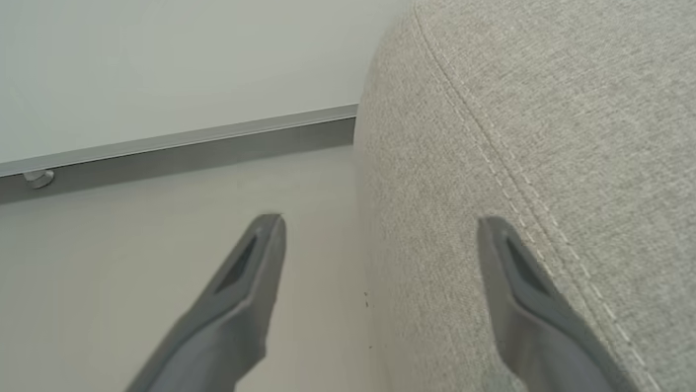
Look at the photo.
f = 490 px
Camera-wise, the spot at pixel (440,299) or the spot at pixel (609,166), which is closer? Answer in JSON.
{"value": "spot at pixel (609,166)"}

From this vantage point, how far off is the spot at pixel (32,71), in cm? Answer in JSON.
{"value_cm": 54.5}

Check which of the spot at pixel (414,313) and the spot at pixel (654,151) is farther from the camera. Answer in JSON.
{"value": "spot at pixel (414,313)"}

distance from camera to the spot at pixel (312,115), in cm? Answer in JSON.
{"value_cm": 64.3}

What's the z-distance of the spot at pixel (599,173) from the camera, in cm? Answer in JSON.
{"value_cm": 14.7}

